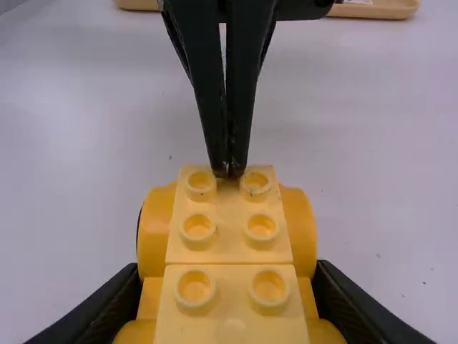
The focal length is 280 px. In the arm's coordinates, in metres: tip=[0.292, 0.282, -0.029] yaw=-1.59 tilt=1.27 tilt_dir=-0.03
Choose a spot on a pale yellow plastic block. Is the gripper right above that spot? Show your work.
Pale yellow plastic block: pixel (226, 222)
Where the gripper would land: (231, 278)
Error right in the image ≈ -0.002 m
Error up in the image ≈ 0.006 m
Image right, in the arm's axes = (cos(yaw), sin(yaw)) = (cos(-1.59), sin(-1.59)) = (-0.019, -1.000)
Image up, in the arm's axes = (-sin(yaw), cos(yaw)) = (1.000, -0.019)
Move = error right × image right + error up × image up = -0.002 × (-0.019, -1.000) + 0.006 × (1.000, -0.019) = (0.006, 0.002) m
New position = tip + move = (0.292, 0.282) + (0.006, 0.002) = (0.298, 0.284) m
Distance to move = √(0.006² + 0.002²) = 0.006 m
Lined up (within 0.02 m)? 0.006 < 0.02, so yes
